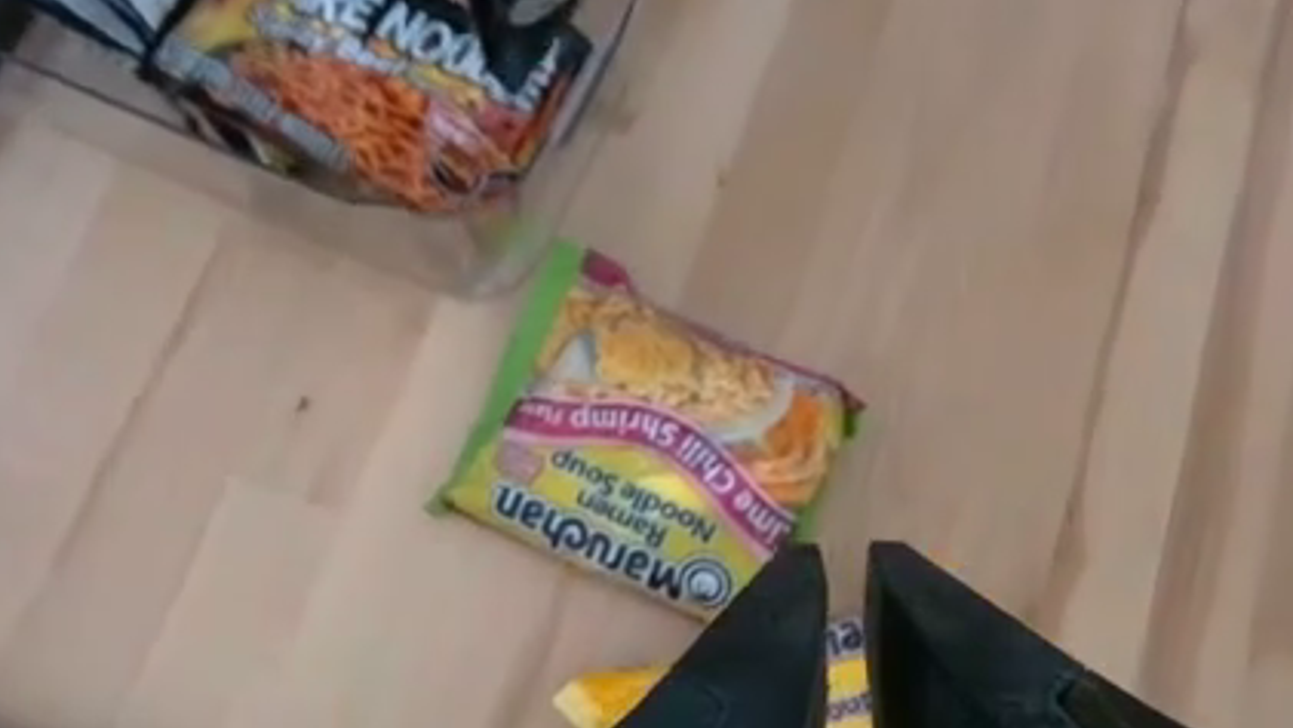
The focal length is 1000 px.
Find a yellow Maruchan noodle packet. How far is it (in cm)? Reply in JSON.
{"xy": [658, 437], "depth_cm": 38.1}
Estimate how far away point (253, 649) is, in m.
0.371
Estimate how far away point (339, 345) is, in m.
0.402
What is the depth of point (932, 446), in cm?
42.8
